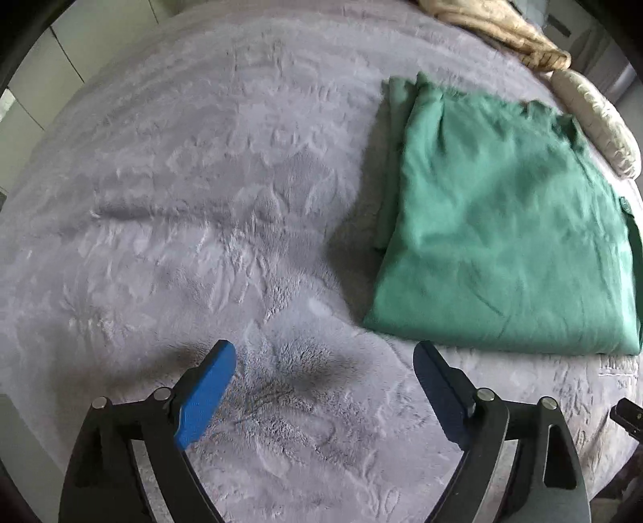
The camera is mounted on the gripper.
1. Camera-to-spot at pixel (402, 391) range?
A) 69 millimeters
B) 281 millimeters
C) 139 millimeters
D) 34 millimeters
C)
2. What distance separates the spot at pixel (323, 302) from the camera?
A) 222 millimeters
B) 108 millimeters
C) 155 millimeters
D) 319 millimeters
C)
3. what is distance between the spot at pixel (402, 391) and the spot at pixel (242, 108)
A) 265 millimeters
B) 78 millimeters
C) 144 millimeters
A)
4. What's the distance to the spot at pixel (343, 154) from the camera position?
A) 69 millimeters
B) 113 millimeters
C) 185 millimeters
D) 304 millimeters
C)
